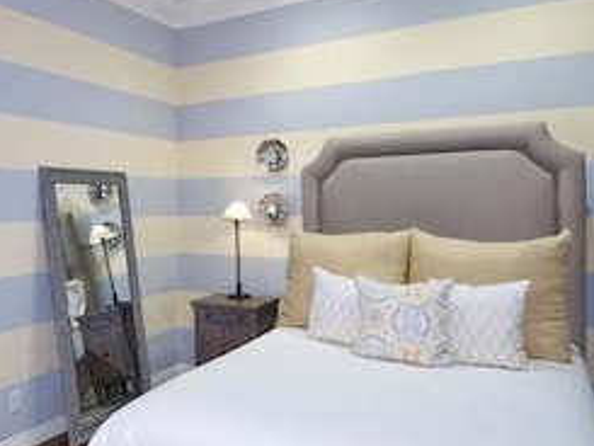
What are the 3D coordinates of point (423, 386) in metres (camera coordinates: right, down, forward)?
(0.45, 0.64, 2.34)

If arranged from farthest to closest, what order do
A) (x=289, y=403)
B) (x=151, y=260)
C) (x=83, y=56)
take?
(x=151, y=260), (x=83, y=56), (x=289, y=403)

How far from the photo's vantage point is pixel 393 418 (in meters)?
2.00

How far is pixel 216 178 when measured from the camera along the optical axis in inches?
162

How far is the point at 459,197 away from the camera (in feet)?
11.1

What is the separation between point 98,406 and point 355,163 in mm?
2206

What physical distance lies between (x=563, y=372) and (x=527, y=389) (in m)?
0.35

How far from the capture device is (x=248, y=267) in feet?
13.3

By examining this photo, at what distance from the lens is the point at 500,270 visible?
2.97m

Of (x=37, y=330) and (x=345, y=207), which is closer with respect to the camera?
(x=37, y=330)

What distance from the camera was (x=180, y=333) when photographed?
420cm

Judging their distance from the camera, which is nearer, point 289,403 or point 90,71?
point 289,403

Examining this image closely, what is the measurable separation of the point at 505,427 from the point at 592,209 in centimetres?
172

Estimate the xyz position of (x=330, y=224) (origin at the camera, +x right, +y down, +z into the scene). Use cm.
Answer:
(15, -1, 365)

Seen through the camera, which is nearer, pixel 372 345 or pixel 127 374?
pixel 372 345

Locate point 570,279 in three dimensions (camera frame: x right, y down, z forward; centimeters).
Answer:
(133, 27, 318)

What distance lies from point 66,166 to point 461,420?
8.05 ft

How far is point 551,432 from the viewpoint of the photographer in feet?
6.46

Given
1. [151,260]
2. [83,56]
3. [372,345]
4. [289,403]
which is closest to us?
[289,403]

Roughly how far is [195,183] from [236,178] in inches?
14.7

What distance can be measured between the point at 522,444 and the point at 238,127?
110 inches

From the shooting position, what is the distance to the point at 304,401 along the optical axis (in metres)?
2.10

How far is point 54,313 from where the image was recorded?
2969 mm
